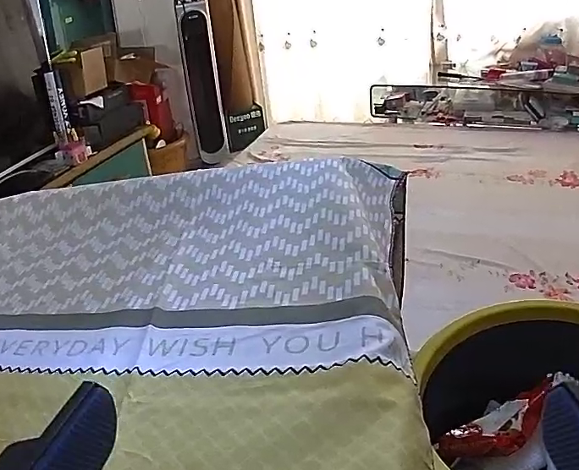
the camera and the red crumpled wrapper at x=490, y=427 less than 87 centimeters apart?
Yep.

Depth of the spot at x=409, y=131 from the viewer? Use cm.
238.8

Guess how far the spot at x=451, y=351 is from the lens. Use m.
0.404

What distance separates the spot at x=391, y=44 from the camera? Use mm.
2713

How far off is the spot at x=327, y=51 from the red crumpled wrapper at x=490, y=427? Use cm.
273.9

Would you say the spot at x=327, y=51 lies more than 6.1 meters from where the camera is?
Nope.

